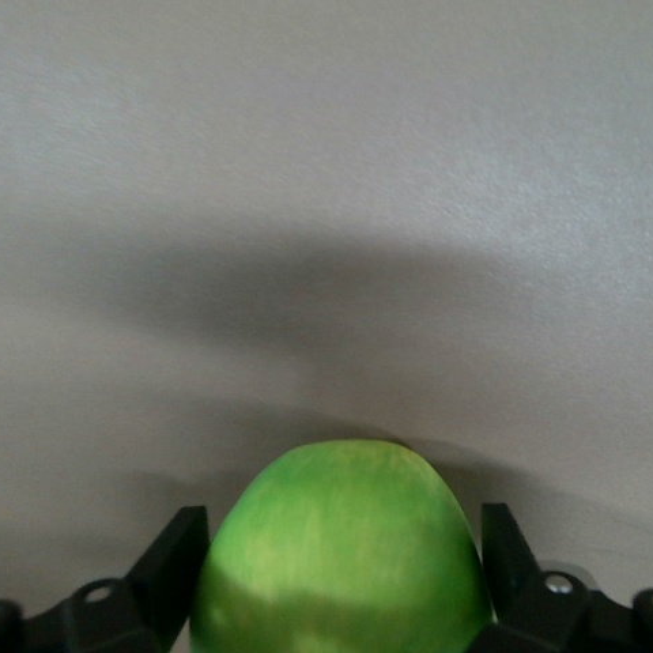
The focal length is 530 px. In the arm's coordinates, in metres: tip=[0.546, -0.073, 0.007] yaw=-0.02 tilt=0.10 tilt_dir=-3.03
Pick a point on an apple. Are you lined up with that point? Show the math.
Apple: at (344, 551)
Spot straight below the gripper: (347, 512)
Error right in the picture ≈ 0.008 m
Error up in the picture ≈ 0.017 m (measured parallel to the ground, though from here the point appears below the landing spot)
Picture right, in the arm's axes = (cos(yaw), sin(yaw)) = (cos(-0.02), sin(-0.02)) = (1.000, -0.020)
Picture up, in the arm's axes = (-sin(yaw), cos(yaw)) = (0.020, 1.000)
Move = error right × picture right + error up × picture up = 0.008 × (1.000, -0.020) + 0.017 × (0.020, 1.000) = (0.008, 0.017) m
New position = tip + move = (0.546, -0.073) + (0.008, 0.017) = (0.554, -0.056) m
Length of the move = √(0.008² + 0.017²) = 0.019 m
Lined up (within 0.02 m)? 0.019 < 0.02, so yes
